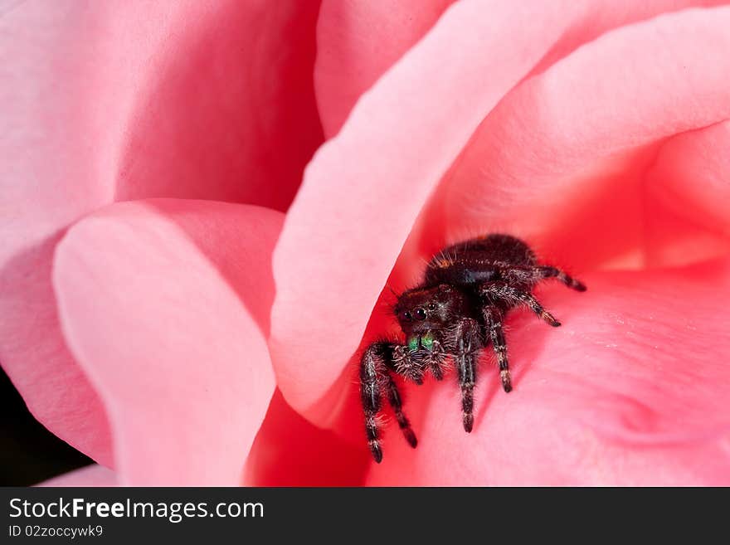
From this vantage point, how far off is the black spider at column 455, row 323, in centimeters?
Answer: roughly 7.6cm
